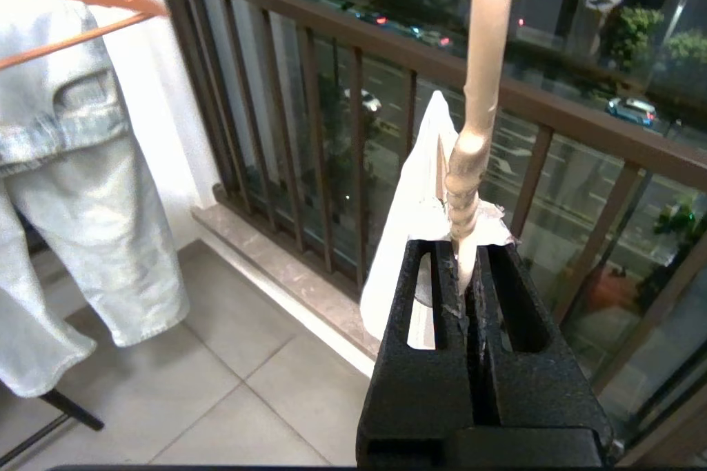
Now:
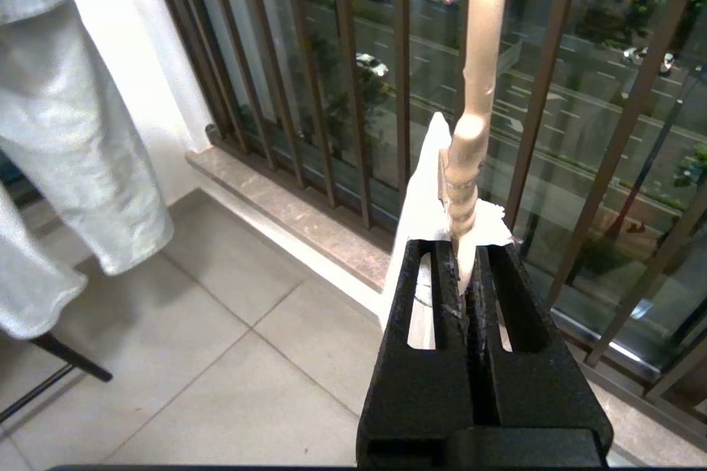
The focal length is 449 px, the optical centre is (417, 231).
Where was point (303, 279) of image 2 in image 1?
[295, 334]
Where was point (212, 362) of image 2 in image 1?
[203, 414]
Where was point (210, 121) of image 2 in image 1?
[218, 180]
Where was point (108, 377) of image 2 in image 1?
[100, 426]
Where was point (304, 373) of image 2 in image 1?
[292, 429]
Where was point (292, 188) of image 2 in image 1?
[292, 251]
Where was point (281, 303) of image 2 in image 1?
[273, 357]
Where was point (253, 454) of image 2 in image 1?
out of view
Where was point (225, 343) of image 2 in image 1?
[217, 396]
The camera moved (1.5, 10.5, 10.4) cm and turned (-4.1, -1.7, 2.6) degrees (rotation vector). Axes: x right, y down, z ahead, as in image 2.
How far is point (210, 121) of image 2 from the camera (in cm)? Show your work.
Match in image 1: (218, 180)
Lens distortion: small
Corrected for the turn = (218, 180) rotated by (4.1, 1.7, -2.6) degrees = (229, 157)
Parallax in y = 157 - 121 = 36 px
Pixels from centre = 157 - 231 = -74 px
Depth = (focal length * move down - pixels from centre * move ahead) / parallax = (449 * 10.5 - (-74) * 10.4) / 36 = (4714.5 - (-769.6)) / 36 = 5484.1 / 36 = 152.3 cm
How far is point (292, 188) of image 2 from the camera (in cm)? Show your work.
Match in image 1: (292, 251)
Lens distortion: small
Corrected for the turn = (292, 251) rotated by (4.1, 1.7, -2.6) degrees = (307, 224)
Parallax in y = 224 - 188 = 36 px
Pixels from centre = 224 - 231 = -7 px
Depth = (focal length * move down - pixels from centre * move ahead) / parallax = (449 * 10.5 - (-7) * 10.4) / 36 = (4714.5 - (-72.8)) / 36 = 4787.3 / 36 = 133.0 cm
